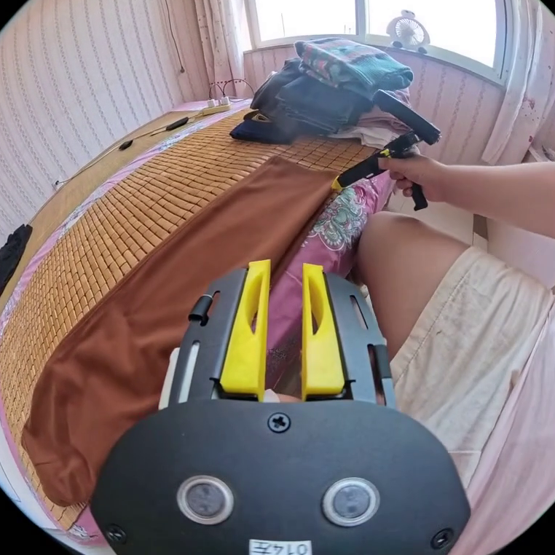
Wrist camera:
Give me the difference in range between the spot at <243, 86> and the spot at <358, 242>, the first being farther.
Answer: The spot at <243, 86> is farther by 979 millimeters.
Verify: the spot at <132, 169> has smaller depth from the camera than the spot at <128, 399>.
Answer: No.
Is the separation between the spot at <113, 218> and the camera under 330 millimeters?
Answer: No.
How far into the scene is the spot at <329, 280>, counting from the camera?
Answer: Maybe 104 millimeters.
What's the z-distance of the spot at <249, 141> from the camera?
Answer: I'd say 631 millimeters.
